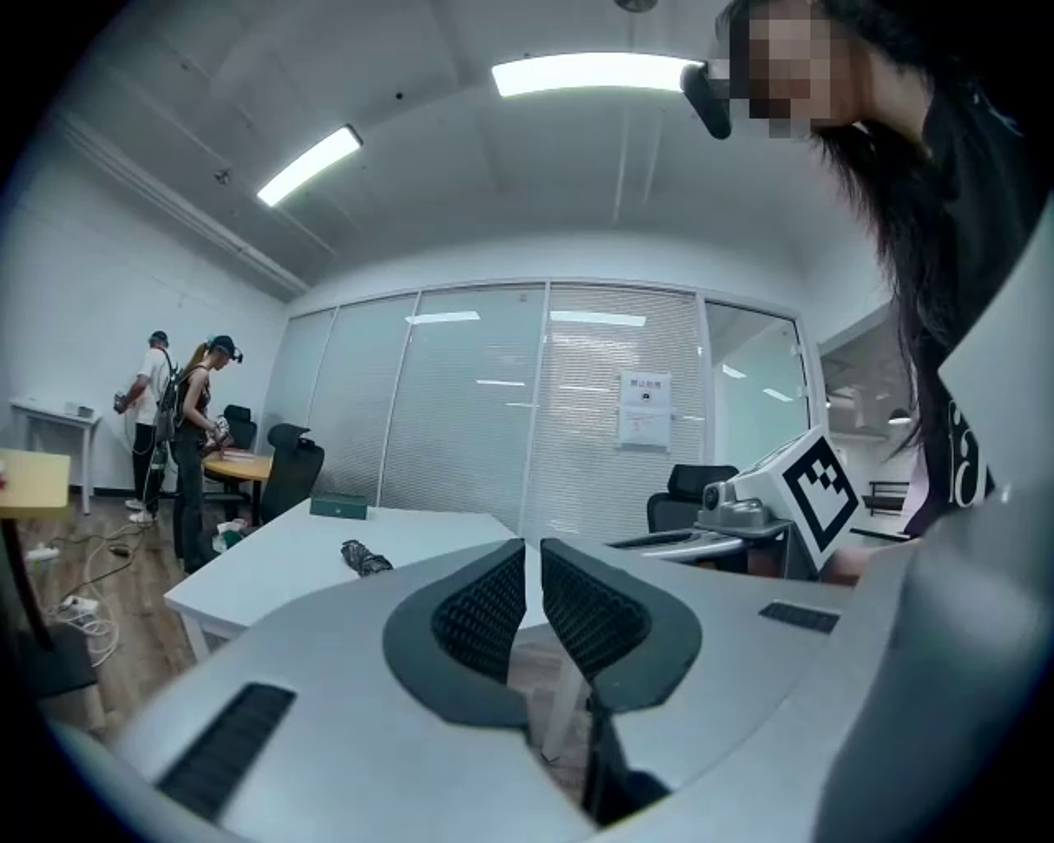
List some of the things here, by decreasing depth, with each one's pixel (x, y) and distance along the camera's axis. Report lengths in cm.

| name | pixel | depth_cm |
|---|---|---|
| white paper sign | [638, 389] | 144.1 |
| white paper sign | [648, 427] | 139.6 |
| black office chair | [679, 507] | 101.1 |
| dark green box | [321, 504] | 82.1 |

